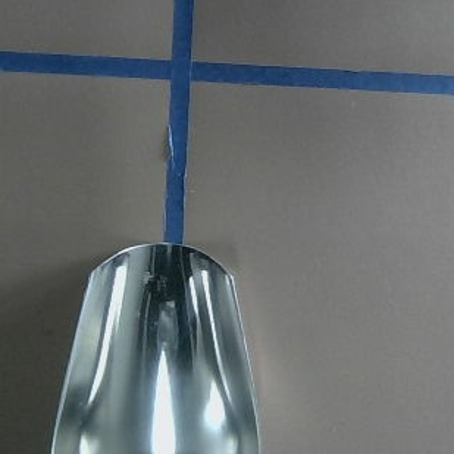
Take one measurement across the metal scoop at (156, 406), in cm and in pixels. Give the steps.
Actual span ≈ 9.4 cm
Edges: (59, 406), (254, 406)
Span in the image = 254 - 59 = 195 px
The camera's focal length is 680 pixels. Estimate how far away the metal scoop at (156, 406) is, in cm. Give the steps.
Distance = focal length · actual span / span in the image = 680 · 9.4 / 195 = 32.8 cm
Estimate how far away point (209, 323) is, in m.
0.343
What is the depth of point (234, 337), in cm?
34.5
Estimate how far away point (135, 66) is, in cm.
34.8
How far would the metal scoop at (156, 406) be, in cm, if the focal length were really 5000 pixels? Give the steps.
Distance = focal length · actual span / span in the image = 5000 · 9.4 / 195 = 241.0 cm
